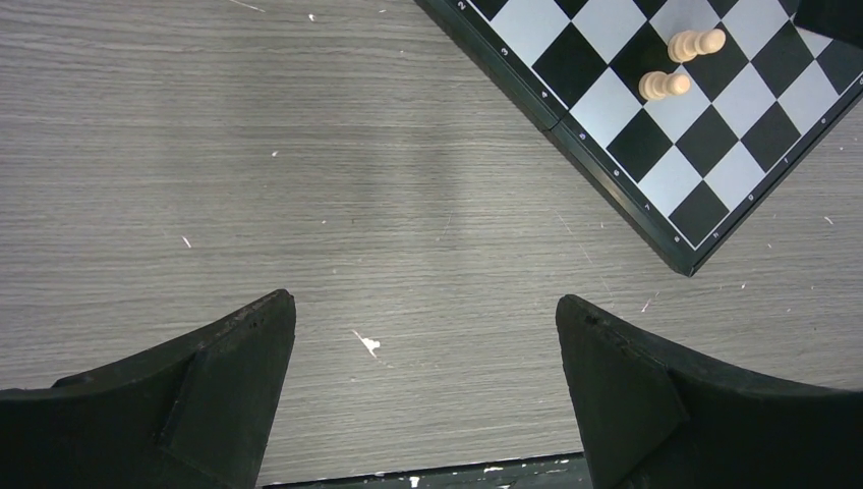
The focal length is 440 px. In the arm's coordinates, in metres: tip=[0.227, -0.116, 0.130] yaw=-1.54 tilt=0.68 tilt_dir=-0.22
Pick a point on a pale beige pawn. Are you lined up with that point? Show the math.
Pale beige pawn: at (693, 43)
Where the gripper would land, going straight down: (388, 236)
Error right in the picture ≈ 0.159 m
Error up in the picture ≈ 0.105 m
Picture right, in the arm's axes = (cos(yaw), sin(yaw)) = (cos(-1.54), sin(-1.54)) = (0.031, -1.000)
Picture up, in the arm's axes = (-sin(yaw), cos(yaw)) = (1.000, 0.031)
Move = error right · picture right + error up · picture up = 0.159 · (0.031, -1.000) + 0.105 · (1.000, 0.031) = (0.110, -0.156) m
Goal = tip + move = (0.227, -0.116) + (0.110, -0.156) = (0.337, -0.272) m
Distance to move = √(0.110² + (-0.156)²) = 0.191 m
Lined up (within 0.02 m)? 0.191 ≥ 0.02, so no
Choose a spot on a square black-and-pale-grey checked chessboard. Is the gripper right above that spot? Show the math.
Square black-and-pale-grey checked chessboard: at (687, 157)
Where the gripper would land, going straight down: (388, 236)
Error right in the picture ≈ 0.178 m
Error up in the picture ≈ 0.046 m
Picture right, in the arm's axes = (cos(yaw), sin(yaw)) = (cos(-1.54), sin(-1.54)) = (0.031, -1.000)
Picture up, in the arm's axes = (-sin(yaw), cos(yaw)) = (1.000, 0.031)
Move = error right · picture right + error up · picture up = 0.178 · (0.031, -1.000) + 0.046 · (1.000, 0.031) = (0.052, -0.177) m
Goal = tip + move = (0.227, -0.116) + (0.052, -0.177) = (0.279, -0.293) m
Distance to move = √(0.052² + (-0.177)²) = 0.184 m
Lined up (within 0.02 m)? 0.184 ≥ 0.02, so no
